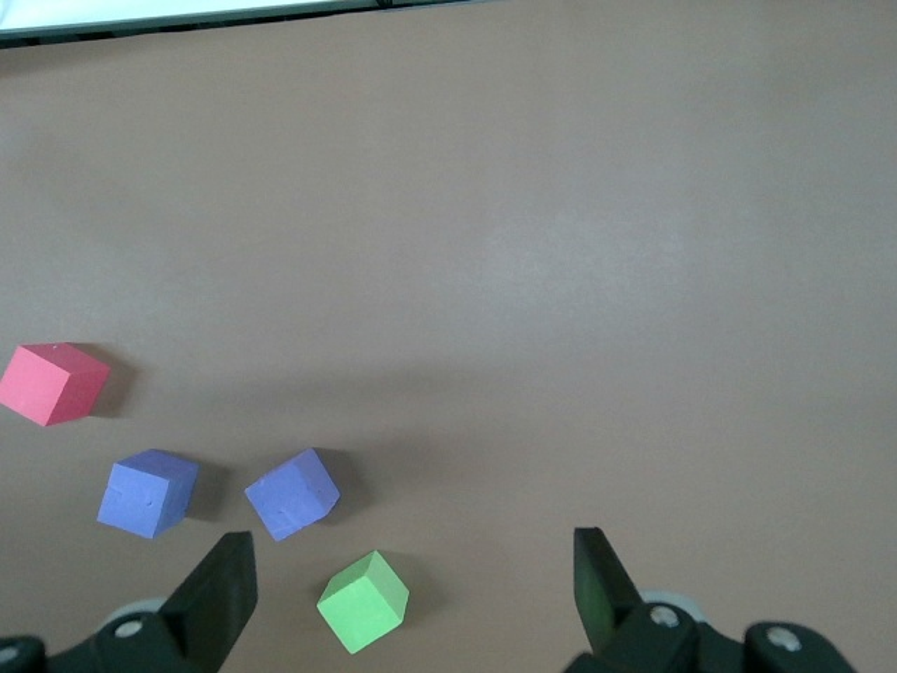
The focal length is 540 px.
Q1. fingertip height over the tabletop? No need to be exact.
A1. 40 centimeters

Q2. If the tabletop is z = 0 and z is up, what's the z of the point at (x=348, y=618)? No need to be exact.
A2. 6 centimeters

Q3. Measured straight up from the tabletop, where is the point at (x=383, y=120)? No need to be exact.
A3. 0 centimeters

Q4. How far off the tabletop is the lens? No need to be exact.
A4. 56 centimeters

